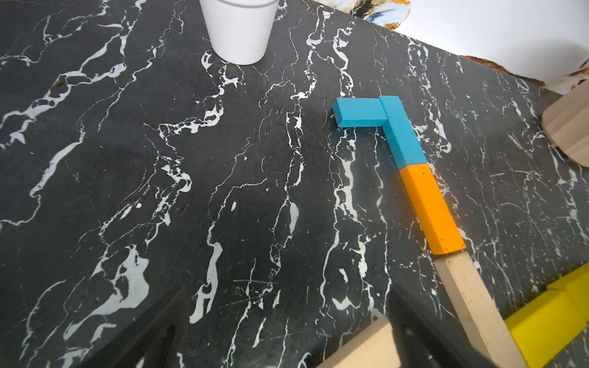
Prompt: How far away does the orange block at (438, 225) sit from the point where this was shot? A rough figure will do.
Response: 20 cm

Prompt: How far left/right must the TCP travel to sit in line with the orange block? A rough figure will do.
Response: 14 cm to the right

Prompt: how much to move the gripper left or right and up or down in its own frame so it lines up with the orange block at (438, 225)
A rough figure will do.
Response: 14 cm to the right / 4 cm down

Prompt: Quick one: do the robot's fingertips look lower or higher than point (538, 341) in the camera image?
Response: higher

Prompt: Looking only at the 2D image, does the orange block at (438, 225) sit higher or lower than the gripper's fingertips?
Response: higher

